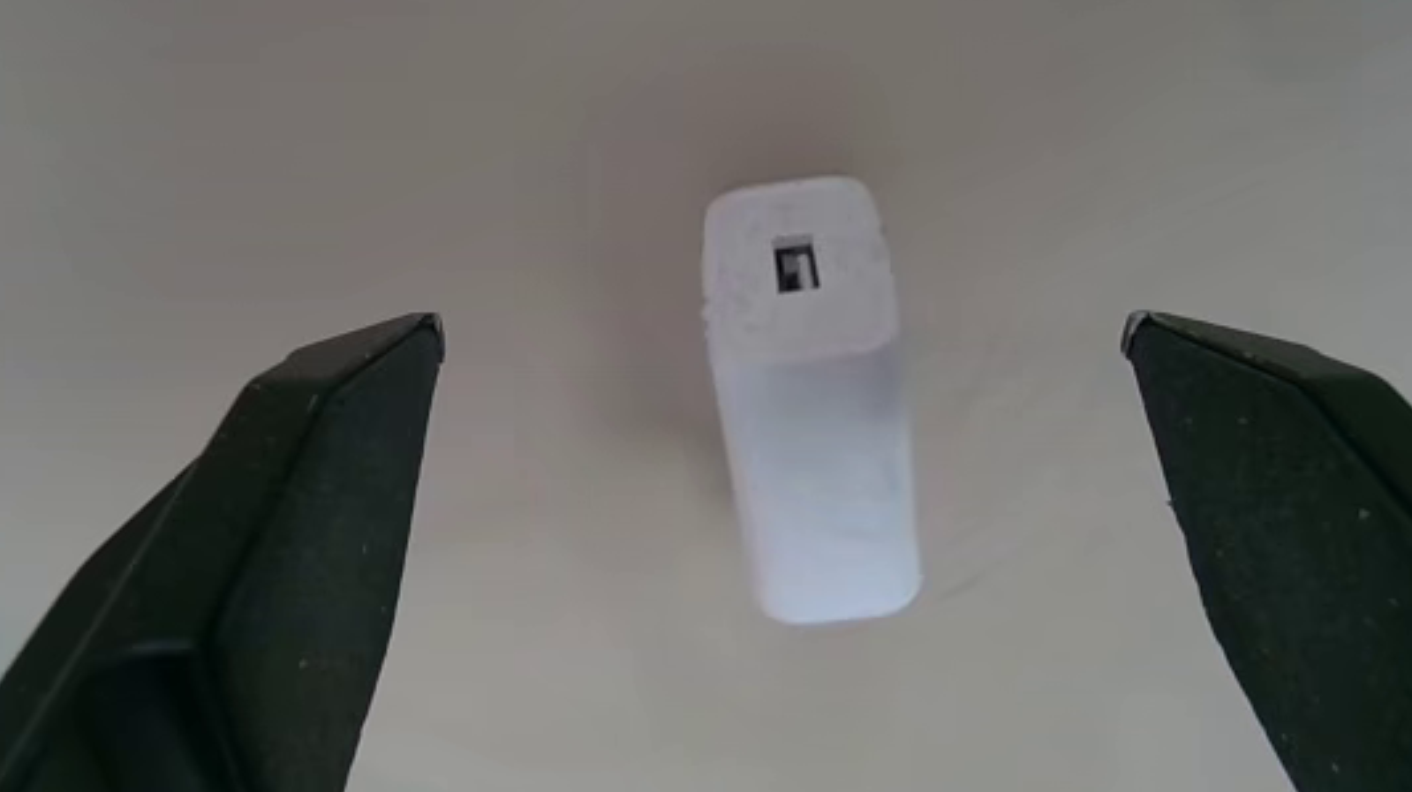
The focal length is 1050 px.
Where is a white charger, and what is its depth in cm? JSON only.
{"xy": [809, 398], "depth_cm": 11.3}
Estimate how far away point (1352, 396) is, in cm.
7.5
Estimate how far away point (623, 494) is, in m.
0.141
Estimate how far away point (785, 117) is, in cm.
12.3
